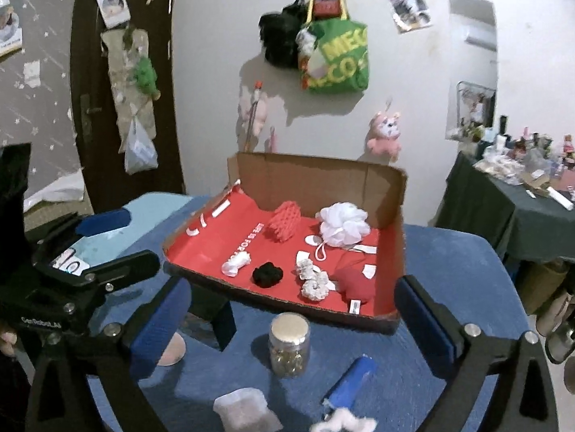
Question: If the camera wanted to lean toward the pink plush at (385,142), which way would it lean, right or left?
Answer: Right.

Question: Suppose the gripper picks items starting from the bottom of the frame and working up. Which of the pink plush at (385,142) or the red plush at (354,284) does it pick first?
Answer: The red plush.

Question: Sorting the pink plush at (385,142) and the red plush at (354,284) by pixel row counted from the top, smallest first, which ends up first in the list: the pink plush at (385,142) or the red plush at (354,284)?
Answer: The pink plush.

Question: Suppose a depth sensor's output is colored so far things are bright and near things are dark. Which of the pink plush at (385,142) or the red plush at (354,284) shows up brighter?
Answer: The pink plush.

